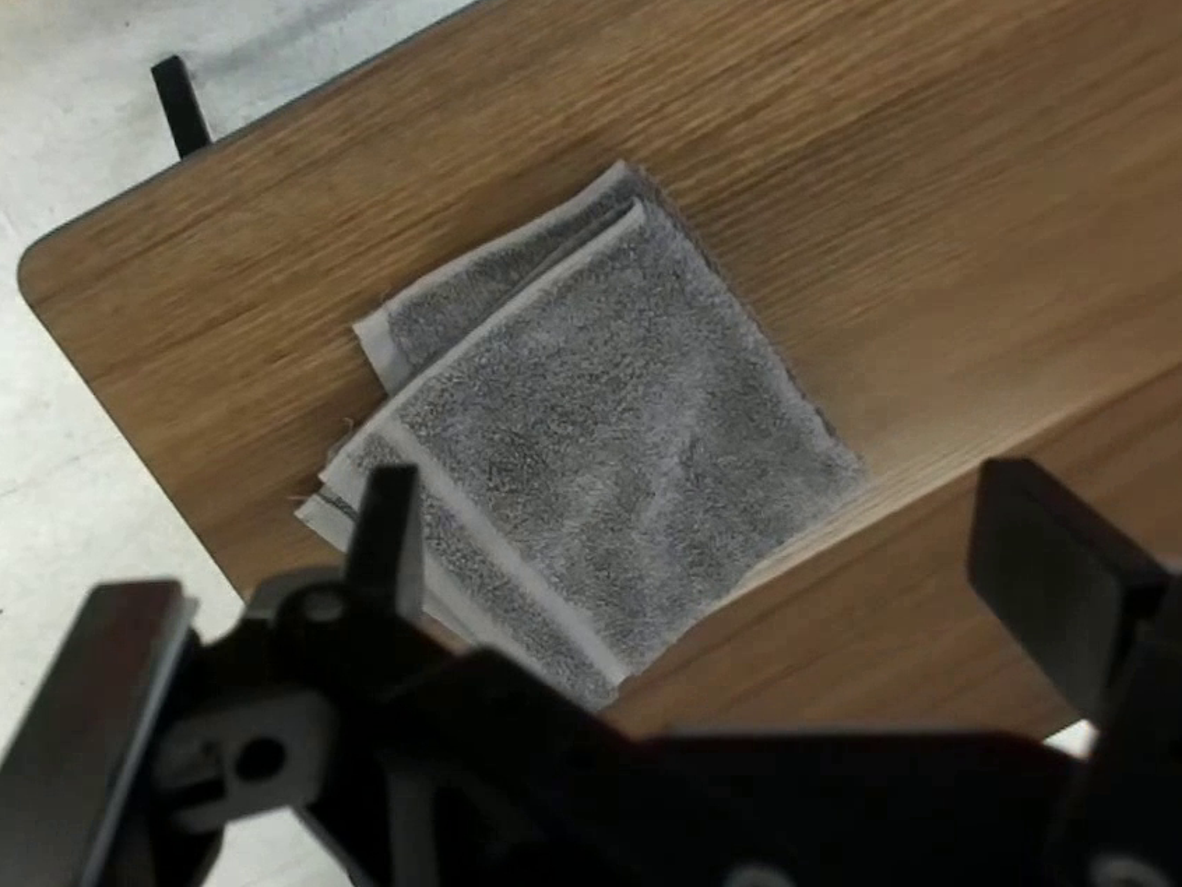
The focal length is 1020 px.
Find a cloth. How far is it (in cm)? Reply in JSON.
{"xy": [607, 428], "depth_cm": 39.4}
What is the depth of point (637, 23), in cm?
37.5
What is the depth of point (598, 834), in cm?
7.3
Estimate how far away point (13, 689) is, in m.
1.228
